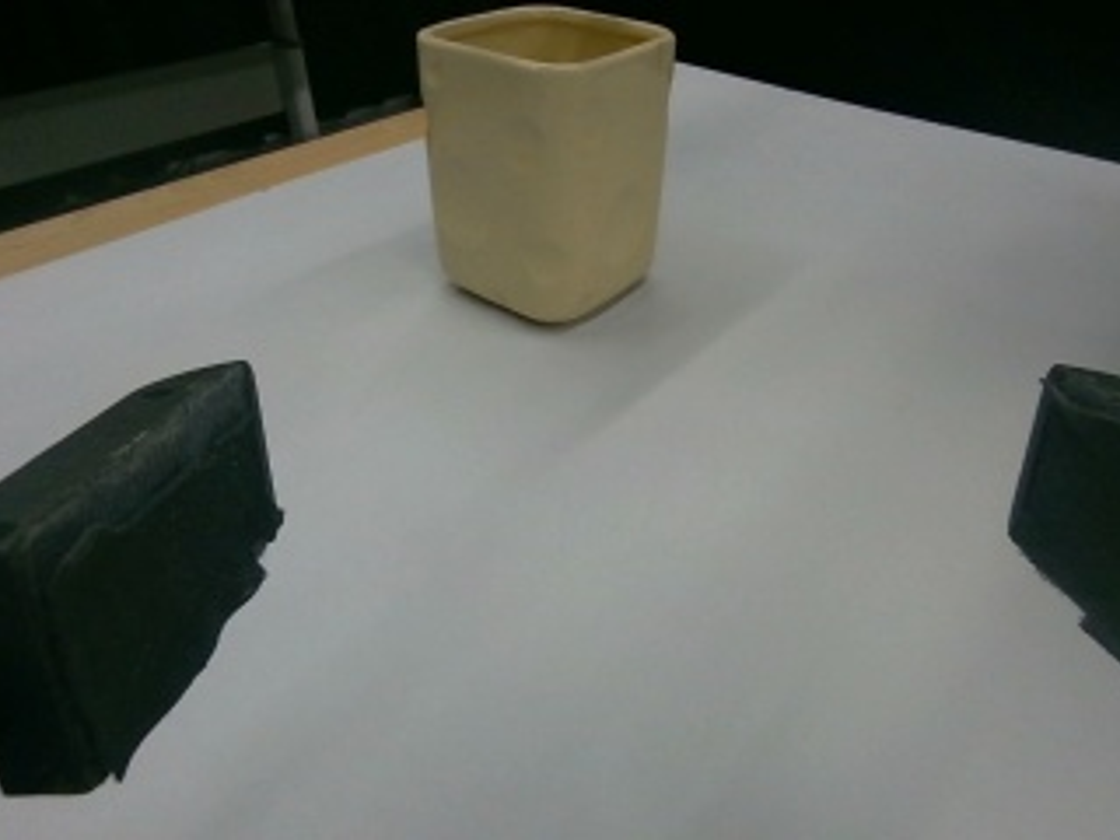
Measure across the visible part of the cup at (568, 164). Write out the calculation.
True span ≈ 9.8 cm
Endpoints: (428, 164), (663, 164)
Span in pixels = 663 − 428 = 235 px
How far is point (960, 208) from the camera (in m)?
0.447
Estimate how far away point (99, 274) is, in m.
0.363
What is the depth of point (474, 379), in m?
0.306
